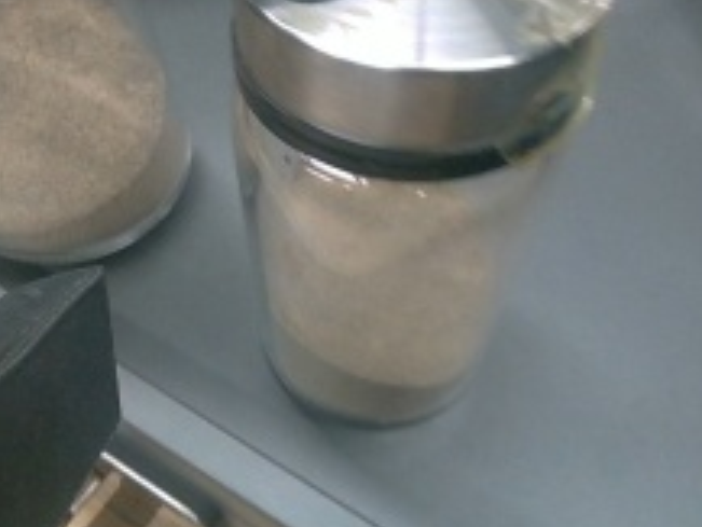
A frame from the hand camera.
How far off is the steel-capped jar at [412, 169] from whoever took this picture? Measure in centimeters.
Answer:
9.3 cm
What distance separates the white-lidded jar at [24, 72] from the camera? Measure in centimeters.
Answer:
13.8 cm
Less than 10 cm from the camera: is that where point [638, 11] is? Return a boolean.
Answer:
false
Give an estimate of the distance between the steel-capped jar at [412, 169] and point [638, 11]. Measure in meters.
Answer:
0.198 m
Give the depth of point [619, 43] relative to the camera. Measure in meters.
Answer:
0.238 m
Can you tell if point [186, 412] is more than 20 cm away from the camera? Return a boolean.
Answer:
false
